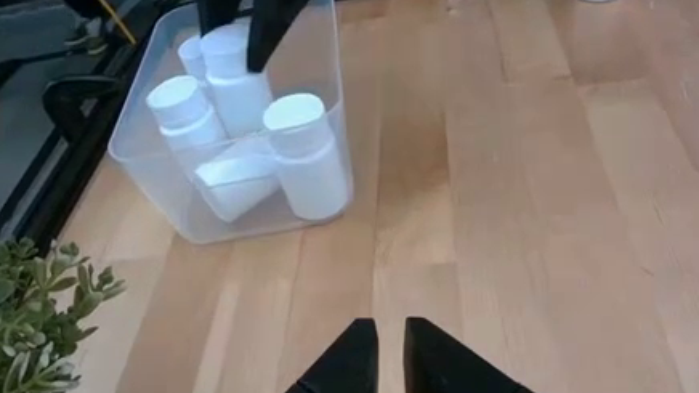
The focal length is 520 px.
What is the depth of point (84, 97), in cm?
48.1
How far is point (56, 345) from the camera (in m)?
0.15
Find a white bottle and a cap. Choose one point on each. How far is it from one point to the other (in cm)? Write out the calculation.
White bottle: pixel (315, 175), depth ≈ 30.9 cm
Cap: pixel (180, 105), depth ≈ 33.1 cm
Difference across the image ≈ 9.9 cm
Depth difference = 33.1 − 30.9 = 2.2 cm
Straight-line distance = √(difference across the image² + depth difference²) = √(9.9² + 2.2²) = 10.1 cm
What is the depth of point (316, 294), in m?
0.30
